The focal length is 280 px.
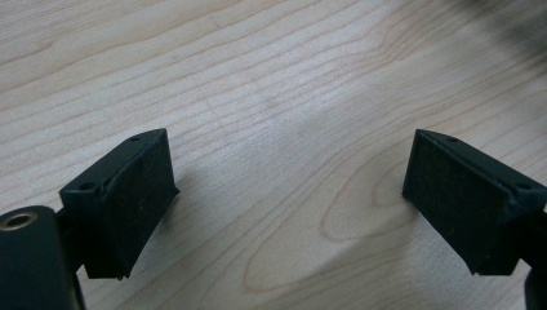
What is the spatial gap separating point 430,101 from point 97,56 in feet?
0.506

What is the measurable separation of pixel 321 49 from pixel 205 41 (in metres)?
0.056

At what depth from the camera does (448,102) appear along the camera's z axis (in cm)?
12.7

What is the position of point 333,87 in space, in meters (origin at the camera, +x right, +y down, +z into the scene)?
(0.027, -0.031, 0.128)

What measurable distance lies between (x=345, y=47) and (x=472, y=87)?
2.46 inches

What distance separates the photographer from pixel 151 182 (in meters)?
0.084

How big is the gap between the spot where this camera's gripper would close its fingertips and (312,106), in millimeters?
30

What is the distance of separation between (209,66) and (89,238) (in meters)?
0.088

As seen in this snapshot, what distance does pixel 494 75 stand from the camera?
0.435 feet

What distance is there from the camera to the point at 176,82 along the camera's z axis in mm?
126

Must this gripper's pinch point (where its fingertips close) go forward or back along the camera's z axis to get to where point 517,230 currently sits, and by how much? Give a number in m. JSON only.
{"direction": "back", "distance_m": 0.044}

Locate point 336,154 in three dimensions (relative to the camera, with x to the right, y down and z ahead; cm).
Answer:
(2.6, 0.0, 11.9)

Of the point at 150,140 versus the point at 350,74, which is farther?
the point at 350,74

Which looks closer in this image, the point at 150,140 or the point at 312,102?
the point at 150,140

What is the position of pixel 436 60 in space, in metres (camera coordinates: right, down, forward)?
(0.079, -0.046, 0.135)

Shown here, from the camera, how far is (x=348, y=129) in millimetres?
123

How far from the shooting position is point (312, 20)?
14.1cm

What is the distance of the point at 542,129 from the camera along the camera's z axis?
12.4cm

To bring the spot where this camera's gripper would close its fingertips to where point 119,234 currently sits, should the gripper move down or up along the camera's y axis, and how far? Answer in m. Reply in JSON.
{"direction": "down", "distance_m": 0.025}

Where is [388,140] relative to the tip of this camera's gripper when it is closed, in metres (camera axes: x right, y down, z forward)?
(0.046, -0.002, 0.014)

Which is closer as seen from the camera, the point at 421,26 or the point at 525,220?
the point at 525,220

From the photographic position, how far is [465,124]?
125 mm

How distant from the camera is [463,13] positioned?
145 mm

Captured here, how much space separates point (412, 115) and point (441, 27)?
5.5 cm
